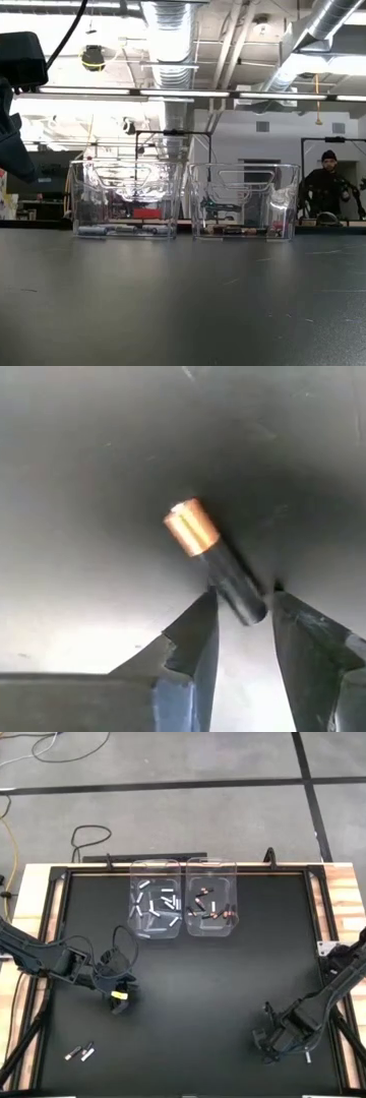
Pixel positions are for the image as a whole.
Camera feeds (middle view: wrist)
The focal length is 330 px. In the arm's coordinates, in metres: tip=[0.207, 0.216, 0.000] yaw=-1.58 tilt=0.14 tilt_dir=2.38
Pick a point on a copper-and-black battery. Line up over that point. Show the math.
Copper-and-black battery: pixel (214, 564)
Going straight down, the gripper lands at: (242, 607)
Error right in the picture ~ -0.009 m
Error up in the picture ~ 0.016 m
Picture right, in the arm's axes = (cos(yaw), sin(yaw)) = (cos(-1.58), sin(-1.58)) = (-0.009, -1.000)
Picture up, in the arm's axes = (-sin(yaw), cos(yaw)) = (1.000, -0.009)
Move = error right * picture right + error up * picture up = -0.009 * (-0.009, -1.000) + 0.016 * (1.000, -0.009) = (0.016, 0.009) m
Goal = tip + move = (0.207, 0.216) + (0.016, 0.009) = (0.223, 0.225) m
Length of the move = sqrt(0.016**2 + 0.009**2) = 0.018 m
Lined up already (within 0.02 m)? 0.018 < 0.02, so yes
